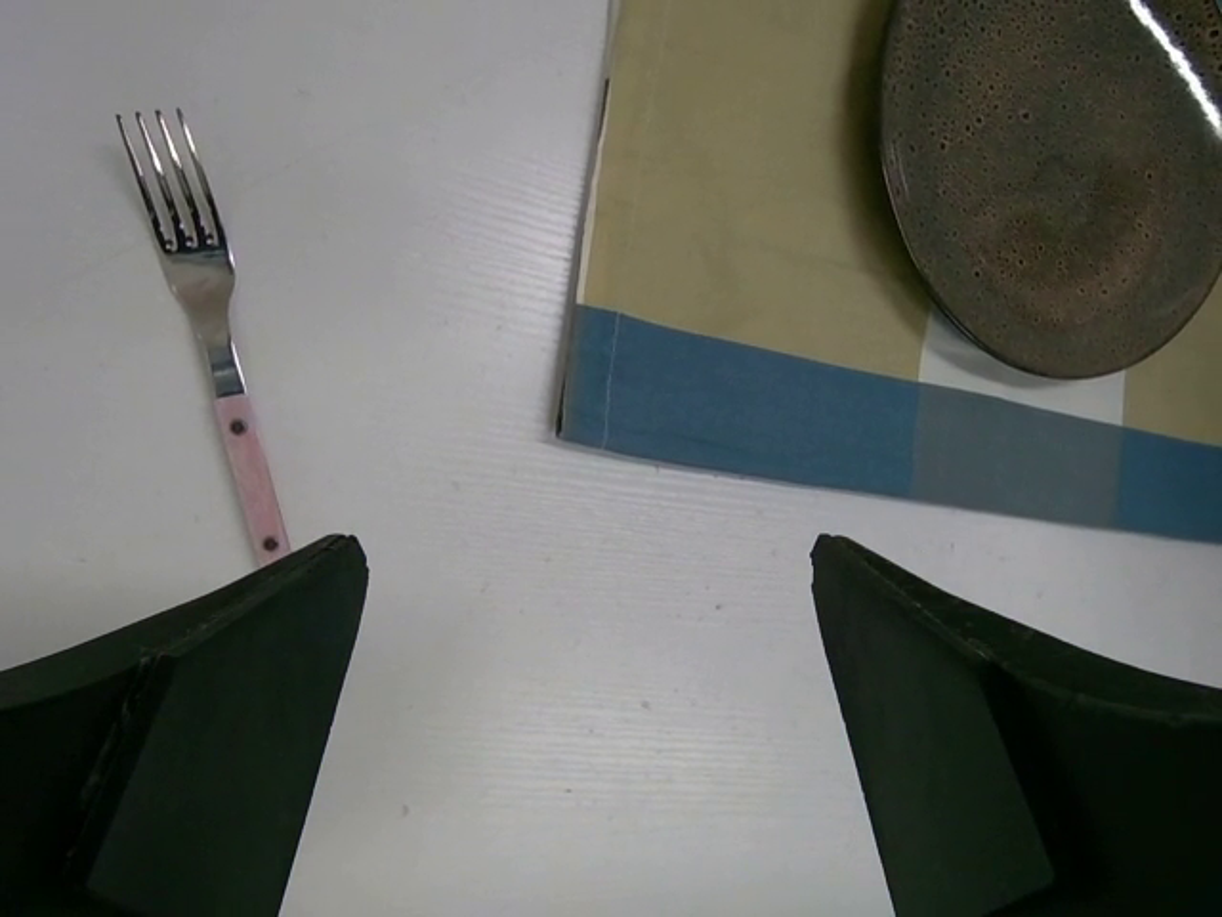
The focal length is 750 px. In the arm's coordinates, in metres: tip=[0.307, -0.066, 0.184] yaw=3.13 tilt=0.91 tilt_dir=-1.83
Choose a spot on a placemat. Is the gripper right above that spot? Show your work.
Placemat: pixel (760, 335)
Where the gripper would land: (479, 501)
Error right in the picture ≈ 0.129 m
Error up in the picture ≈ 0.075 m
Picture right, in the arm's axes = (cos(yaw), sin(yaw)) = (cos(3.13), sin(3.13)) = (-1.000, 0.012)
Picture up, in the arm's axes = (-sin(yaw), cos(yaw)) = (-0.012, -1.000)
Move = error right * picture right + error up * picture up = 0.129 * (-1.000, 0.012) + 0.075 * (-0.012, -1.000) = (-0.130, -0.073) m
New position = tip + move = (0.307, -0.066) + (-0.130, -0.073) = (0.177, -0.139) m
Length of the move = sqrt((-0.130)^2 + (-0.073)^2) = 0.149 m
Lined up (within 0.02 m)? 0.149 >= 0.02, so no
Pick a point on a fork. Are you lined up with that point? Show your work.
Fork: pixel (193, 247)
Where the gripper would land: (479, 501)
Error right in the picture ≈ -0.106 m
Error up in the picture ≈ 0.098 m
Picture right, in the arm's axes = (cos(yaw), sin(yaw)) = (cos(3.13), sin(3.13)) = (-1.000, 0.012)
Picture up, in the arm's axes = (-sin(yaw), cos(yaw)) = (-0.012, -1.000)
Move = error right * picture right + error up * picture up = -0.106 * (-1.000, 0.012) + 0.098 * (-0.012, -1.000) = (0.105, -0.099) m
New position = tip + move = (0.307, -0.066) + (0.105, -0.099) = (0.412, -0.165) m
Length of the move = sqrt(0.105^2 + (-0.099)^2) = 0.144 m
Lined up (within 0.02 m)? 0.144 >= 0.02, so no
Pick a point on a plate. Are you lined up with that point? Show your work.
Plate: pixel (1051, 128)
Where the gripper would land: (479, 501)
Error right in the picture ≈ 0.294 m
Error up in the picture ≈ 0.187 m
Picture right, in the arm's axes = (cos(yaw), sin(yaw)) = (cos(3.13), sin(3.13)) = (-1.000, 0.012)
Picture up, in the arm's axes = (-sin(yaw), cos(yaw)) = (-0.012, -1.000)
Move = error right * picture right + error up * picture up = 0.294 * (-1.000, 0.012) + 0.187 * (-0.012, -1.000) = (-0.296, -0.183) m
New position = tip + move = (0.307, -0.066) + (-0.296, -0.183) = (0.011, -0.249) m
Length of the move = sqrt((-0.296)^2 + (-0.183)^2) = 0.348 m
Lined up (within 0.02 m)? 0.348 >= 0.02, so no
